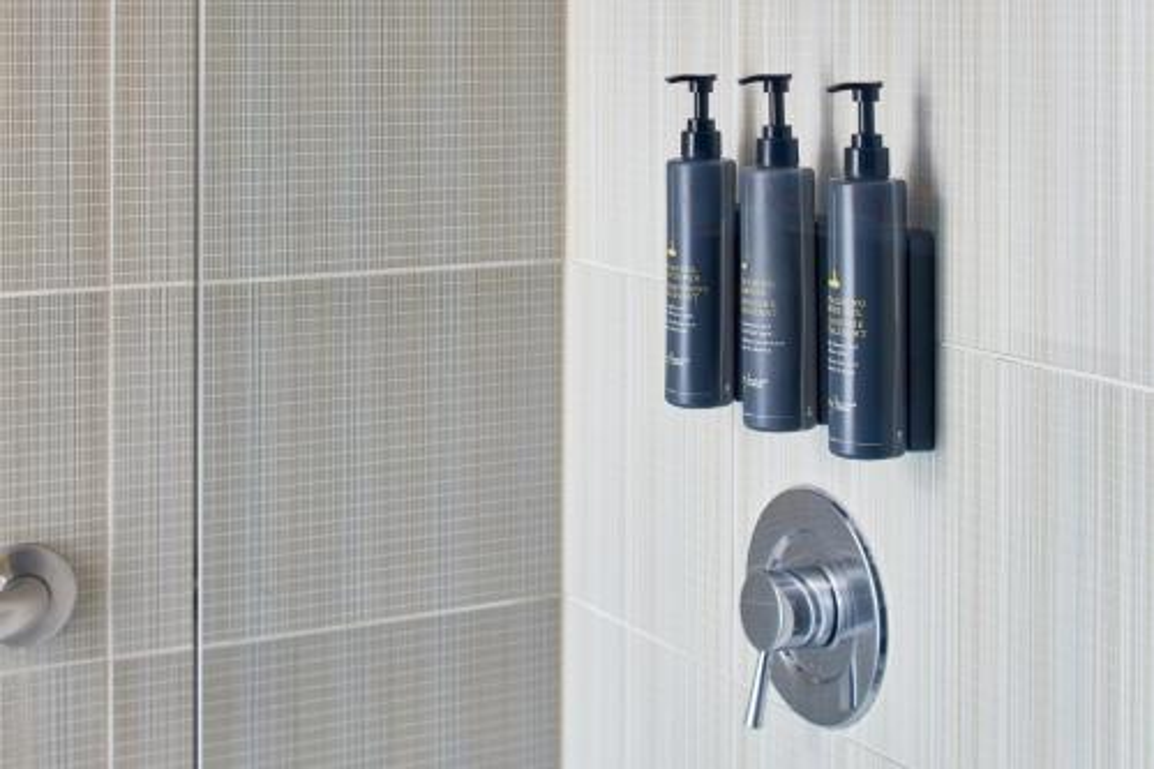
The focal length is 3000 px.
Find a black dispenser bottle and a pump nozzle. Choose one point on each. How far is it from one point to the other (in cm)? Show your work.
Black dispenser bottle: pixel (866, 296), depth ≈ 190.0 cm
Pump nozzle: pixel (866, 135), depth ≈ 192.0 cm
Difference across the image ≈ 10.4 cm
Depth difference = 192.0 - 190.0 = 2.0 cm
Distance = √(difference across the image² + depth difference²) = √(10.4² + 2.0²) = 10.6 cm
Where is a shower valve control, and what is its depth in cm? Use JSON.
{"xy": [813, 613], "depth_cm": 199.6}
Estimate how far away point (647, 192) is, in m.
2.215
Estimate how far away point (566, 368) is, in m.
2.315
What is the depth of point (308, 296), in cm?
222.4
